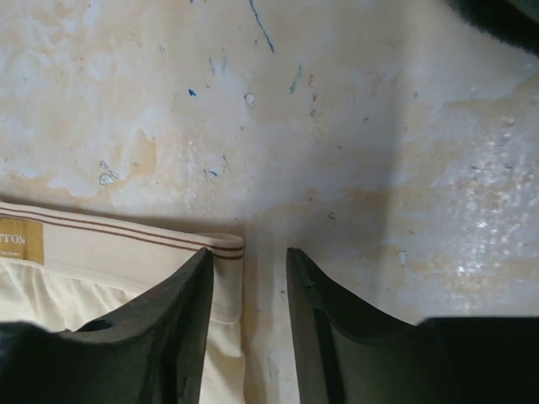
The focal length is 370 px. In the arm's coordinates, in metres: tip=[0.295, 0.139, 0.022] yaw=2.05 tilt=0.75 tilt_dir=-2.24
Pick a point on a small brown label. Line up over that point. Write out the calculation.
Small brown label: pixel (7, 237)
Spot straight below the gripper: (259, 248)
Offset right in the picture ~ -0.150 m
Offset up in the picture ~ -0.010 m, after correcting for the viewing angle (in raw pixels, the point is above the landing spot)
Picture right, in the arm's axes = (cos(yaw), sin(yaw)) = (cos(2.05), sin(2.05)) = (-0.461, 0.887)
Picture up, in the arm's axes = (-sin(yaw), cos(yaw)) = (-0.887, -0.461)
Move = offset right * picture right + offset up * picture up = -0.150 * (-0.461, 0.887) + (-0.010) * (-0.887, -0.461) = (0.078, -0.128) m
New position = tip + move = (0.295, 0.139) + (0.078, -0.128) = (0.373, 0.011) m
Length of the move = sqrt(0.078**2 + (-0.128)**2) = 0.150 m
Lined up before the move (within 0.02 m)? 0.150 >= 0.02, so no
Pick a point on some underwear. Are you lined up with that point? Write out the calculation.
Underwear: pixel (9, 263)
Spot straight below the gripper: (259, 248)
Offset right in the picture ~ -0.153 m
Offset up in the picture ~ -0.025 m
Picture right, in the arm's axes = (cos(yaw), sin(yaw)) = (cos(2.05), sin(2.05)) = (-0.461, 0.887)
Picture up, in the arm's axes = (-sin(yaw), cos(yaw)) = (-0.887, -0.461)
Move = offset right * picture right + offset up * picture up = -0.153 * (-0.461, 0.887) + (-0.025) * (-0.887, -0.461) = (0.093, -0.124) m
New position = tip + move = (0.295, 0.139) + (0.093, -0.124) = (0.388, 0.015) m
Length of the move = sqrt(0.093**2 + (-0.124)**2) = 0.155 m
Lined up (within 0.02 m)? 0.155 >= 0.02, so no
